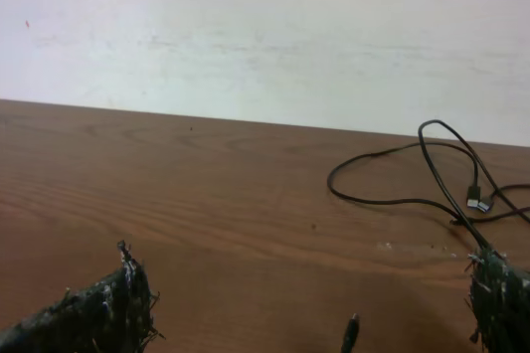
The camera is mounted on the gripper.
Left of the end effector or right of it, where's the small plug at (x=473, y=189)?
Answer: Right
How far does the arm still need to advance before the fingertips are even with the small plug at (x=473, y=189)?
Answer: ~327 mm
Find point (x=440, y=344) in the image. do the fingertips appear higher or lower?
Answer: Higher
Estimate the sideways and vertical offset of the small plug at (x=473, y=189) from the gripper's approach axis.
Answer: 233 mm to the right, then 135 mm down
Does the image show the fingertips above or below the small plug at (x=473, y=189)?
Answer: Below
